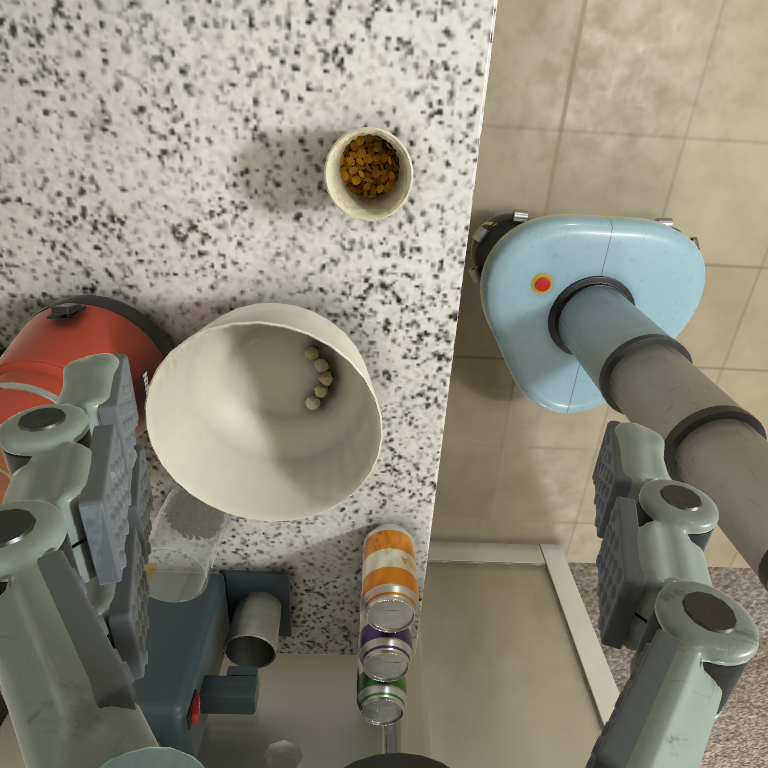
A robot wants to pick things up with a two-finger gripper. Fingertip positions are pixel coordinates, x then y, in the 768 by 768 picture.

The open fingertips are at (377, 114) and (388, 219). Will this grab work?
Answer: Yes

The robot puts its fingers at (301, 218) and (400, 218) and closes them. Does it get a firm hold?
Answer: No

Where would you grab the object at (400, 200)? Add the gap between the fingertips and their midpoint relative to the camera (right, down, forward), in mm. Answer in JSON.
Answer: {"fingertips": [[320, 159], [418, 170]], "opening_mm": 90, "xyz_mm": [-13, -200, 510]}

